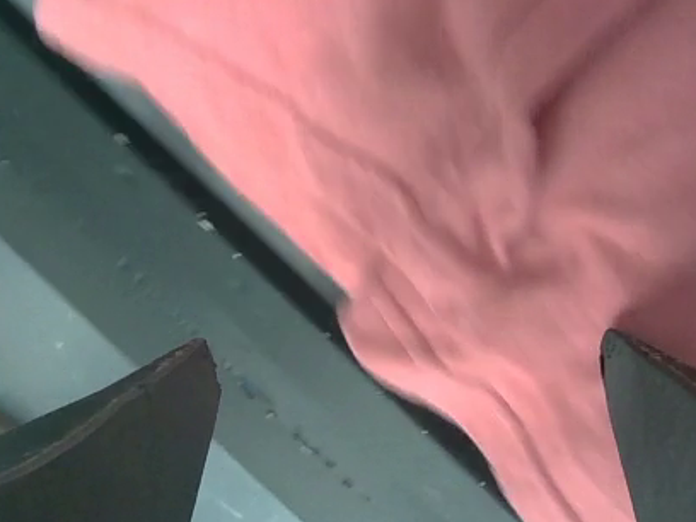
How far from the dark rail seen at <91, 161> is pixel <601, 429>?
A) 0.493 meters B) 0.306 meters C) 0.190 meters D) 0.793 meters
C) 0.190 meters
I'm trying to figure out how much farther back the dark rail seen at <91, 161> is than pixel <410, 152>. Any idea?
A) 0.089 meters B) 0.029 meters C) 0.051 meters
A) 0.089 meters
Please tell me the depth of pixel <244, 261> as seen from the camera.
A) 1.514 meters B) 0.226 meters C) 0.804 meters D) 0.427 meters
B) 0.226 meters
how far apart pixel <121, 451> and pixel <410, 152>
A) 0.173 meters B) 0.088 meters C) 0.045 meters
B) 0.088 meters
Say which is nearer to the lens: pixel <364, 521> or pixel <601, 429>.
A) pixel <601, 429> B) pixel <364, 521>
A) pixel <601, 429>
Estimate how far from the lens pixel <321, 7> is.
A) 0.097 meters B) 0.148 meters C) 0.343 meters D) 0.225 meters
B) 0.148 meters
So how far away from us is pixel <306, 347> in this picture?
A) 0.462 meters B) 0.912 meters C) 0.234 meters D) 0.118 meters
C) 0.234 meters
